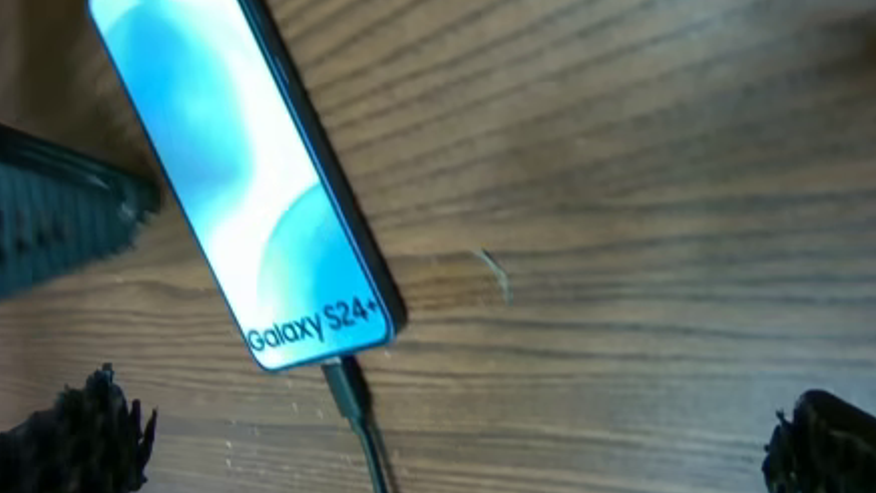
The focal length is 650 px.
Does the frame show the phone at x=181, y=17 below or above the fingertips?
In the frame, the phone at x=181, y=17 is above the fingertips.
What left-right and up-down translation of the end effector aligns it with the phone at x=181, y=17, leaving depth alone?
To aim the arm at the phone at x=181, y=17, jog it 10.0 cm left and 3.2 cm up.
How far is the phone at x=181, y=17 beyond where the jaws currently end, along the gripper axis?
Measured along the approach axis, the fingertips are short of the phone at x=181, y=17 by 14.9 cm.
